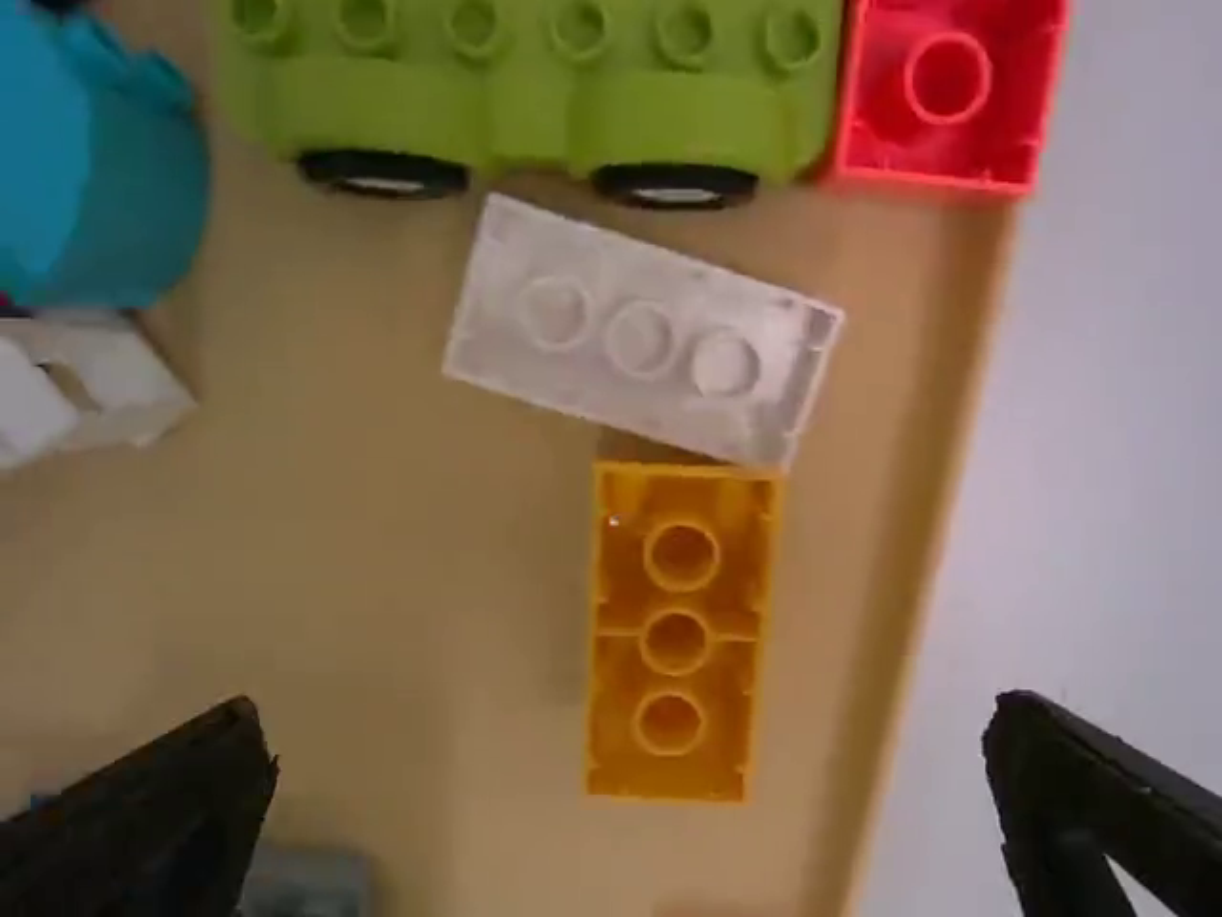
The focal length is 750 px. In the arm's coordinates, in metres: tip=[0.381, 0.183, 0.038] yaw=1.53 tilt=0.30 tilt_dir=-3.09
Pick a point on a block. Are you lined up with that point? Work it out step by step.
Block: at (684, 533)
Where the gripper would land: (637, 620)
Gap right in the picture ≈ 0.008 m
Gap up in the picture ≈ 0.015 m
Picture right, in the arm's axes = (cos(yaw), sin(yaw)) = (cos(1.53), sin(1.53)) = (0.041, 0.999)
Picture up, in the arm's axes = (-sin(yaw), cos(yaw)) = (-0.999, 0.041)
Move = gap right × picture right + gap up × picture up = 0.008 × (0.041, 0.999) + 0.015 × (-0.999, 0.041) = (-0.015, 0.009) m
Target = tip + move = (0.381, 0.183) + (-0.015, 0.009) = (0.366, 0.192) m
Distance to move = √((-0.015)² + 0.009²) = 0.017 m
Lined up (within 0.02 m)? 0.017 < 0.02, so yes
